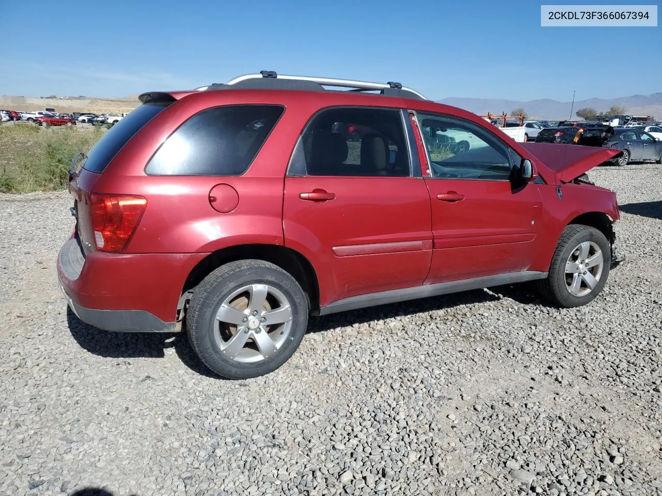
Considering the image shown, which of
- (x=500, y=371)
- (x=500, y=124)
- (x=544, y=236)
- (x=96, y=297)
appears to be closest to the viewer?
(x=96, y=297)

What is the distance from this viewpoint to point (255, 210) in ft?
10.4

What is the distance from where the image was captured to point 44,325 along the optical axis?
4.14 m

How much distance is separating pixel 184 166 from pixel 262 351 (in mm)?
1284

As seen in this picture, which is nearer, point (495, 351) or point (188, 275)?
point (188, 275)

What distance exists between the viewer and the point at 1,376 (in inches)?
132

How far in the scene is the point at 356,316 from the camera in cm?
450

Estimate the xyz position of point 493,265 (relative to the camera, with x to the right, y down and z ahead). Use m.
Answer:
(1.37, 0.15, 4.28)

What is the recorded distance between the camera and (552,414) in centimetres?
308

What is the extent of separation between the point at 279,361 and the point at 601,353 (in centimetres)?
246

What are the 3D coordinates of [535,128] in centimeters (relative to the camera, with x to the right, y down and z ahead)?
(1453, -853, 3628)

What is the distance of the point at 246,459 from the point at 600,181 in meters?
15.5

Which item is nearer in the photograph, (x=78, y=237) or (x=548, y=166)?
(x=78, y=237)

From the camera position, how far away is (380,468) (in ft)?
8.52

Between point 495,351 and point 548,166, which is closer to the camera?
point 495,351

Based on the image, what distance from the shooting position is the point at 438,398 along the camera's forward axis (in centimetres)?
324

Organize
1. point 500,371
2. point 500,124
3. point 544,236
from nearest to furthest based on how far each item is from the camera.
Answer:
point 500,371 < point 544,236 < point 500,124

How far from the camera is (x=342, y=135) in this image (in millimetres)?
3588

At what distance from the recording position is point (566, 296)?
4648mm

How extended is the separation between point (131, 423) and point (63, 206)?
737cm

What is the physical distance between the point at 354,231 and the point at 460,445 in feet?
4.92

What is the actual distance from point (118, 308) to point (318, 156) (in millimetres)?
1588

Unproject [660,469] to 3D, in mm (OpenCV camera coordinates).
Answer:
(1688, 1136, 2611)
